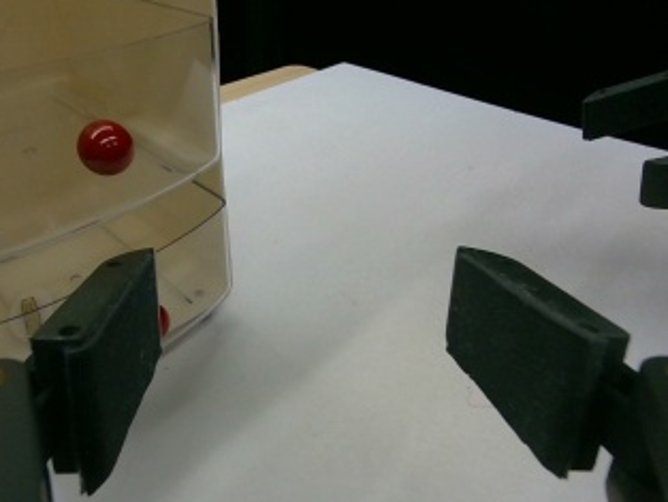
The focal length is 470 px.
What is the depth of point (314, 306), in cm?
28.0
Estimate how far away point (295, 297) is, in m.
0.287
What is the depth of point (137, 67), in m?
0.159
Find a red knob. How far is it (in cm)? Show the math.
Pixel: (105, 146)
Opposite edges: (77, 147), (133, 147)
Size in the image = 133 − 77 = 56 px
Actual size ≈ 1.6 cm
Depth = focal length × actual size / size in the image = 470 × 1.6 / 56 = 13.4 cm
